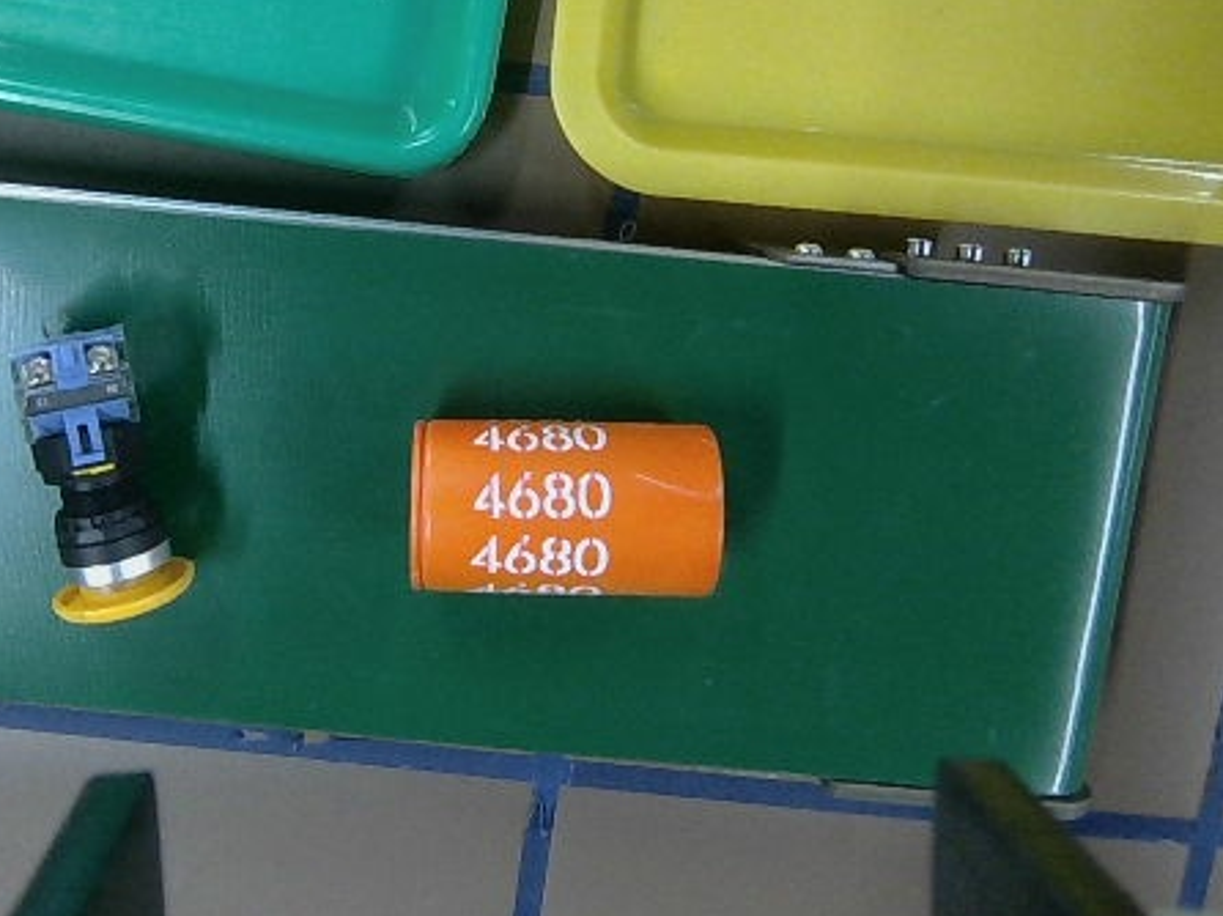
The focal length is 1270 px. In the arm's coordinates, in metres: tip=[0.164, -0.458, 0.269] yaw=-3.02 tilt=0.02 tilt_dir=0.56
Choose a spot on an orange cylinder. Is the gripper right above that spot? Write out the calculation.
Orange cylinder: at (527, 505)
Where the gripper would land: (505, 498)
Offset right in the picture ≈ 0.006 m
Offset up in the picture ≈ -0.002 m
Picture right, in the arm's axes = (cos(yaw), sin(yaw)) = (cos(-3.02), sin(-3.02)) = (-0.993, -0.121)
Picture up, in the arm's axes = (-sin(yaw), cos(yaw)) = (0.121, -0.993)
Move = offset right × picture right + offset up × picture up = 0.006 × (-0.993, -0.121) + (-0.002) × (0.121, -0.993) = (-0.006, 0.001) m
Target = tip + move = (0.164, -0.458) + (-0.006, 0.001) = (0.158, -0.457) m
Distance to move = √((-0.006)² + 0.001²) = 0.006 m
Lined up (within 0.02 m)? 0.006 < 0.02, so yes
